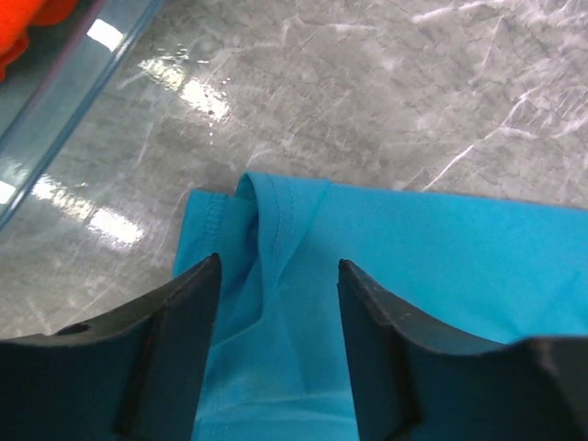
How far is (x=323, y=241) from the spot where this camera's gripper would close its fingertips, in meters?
0.047

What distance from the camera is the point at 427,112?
19.8 centimetres

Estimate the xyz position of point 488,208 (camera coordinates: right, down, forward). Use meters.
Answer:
(0.119, -0.009, 0.218)

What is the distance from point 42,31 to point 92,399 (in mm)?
154

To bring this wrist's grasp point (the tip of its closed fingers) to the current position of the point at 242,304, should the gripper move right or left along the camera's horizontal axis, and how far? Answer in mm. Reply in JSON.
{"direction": "left", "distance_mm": 19}

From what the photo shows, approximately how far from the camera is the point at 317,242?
189mm

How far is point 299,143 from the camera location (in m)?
0.183

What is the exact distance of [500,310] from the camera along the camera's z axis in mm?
231

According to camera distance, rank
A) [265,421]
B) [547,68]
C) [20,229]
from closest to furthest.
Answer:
1. [20,229]
2. [265,421]
3. [547,68]

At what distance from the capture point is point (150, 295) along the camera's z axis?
10.0cm

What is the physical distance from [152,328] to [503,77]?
226mm

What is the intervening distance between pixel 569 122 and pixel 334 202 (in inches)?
6.53

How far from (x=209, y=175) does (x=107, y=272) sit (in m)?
0.068

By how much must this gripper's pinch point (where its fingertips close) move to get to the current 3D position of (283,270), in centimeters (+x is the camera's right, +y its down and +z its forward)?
(0.1, 0.7, 3.5)

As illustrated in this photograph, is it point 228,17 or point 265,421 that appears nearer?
point 228,17

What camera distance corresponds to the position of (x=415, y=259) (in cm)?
20.7

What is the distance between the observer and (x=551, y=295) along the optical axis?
9.39 inches

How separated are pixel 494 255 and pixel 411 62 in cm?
12.7

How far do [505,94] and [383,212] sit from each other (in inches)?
4.07

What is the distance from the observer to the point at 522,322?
23.7 centimetres

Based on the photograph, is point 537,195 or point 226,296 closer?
point 226,296

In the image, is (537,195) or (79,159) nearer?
(79,159)

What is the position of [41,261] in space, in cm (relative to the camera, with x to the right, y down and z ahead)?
(-11.5, 1.8, 16.3)

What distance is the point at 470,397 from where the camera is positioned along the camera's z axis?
0.046 m

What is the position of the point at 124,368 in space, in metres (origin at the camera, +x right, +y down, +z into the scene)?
(-0.032, 0.028, 0.068)

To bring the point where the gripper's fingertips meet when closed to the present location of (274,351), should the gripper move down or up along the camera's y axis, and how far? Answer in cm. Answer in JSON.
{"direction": "down", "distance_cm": 4.9}

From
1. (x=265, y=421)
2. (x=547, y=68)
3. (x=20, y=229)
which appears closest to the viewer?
(x=20, y=229)
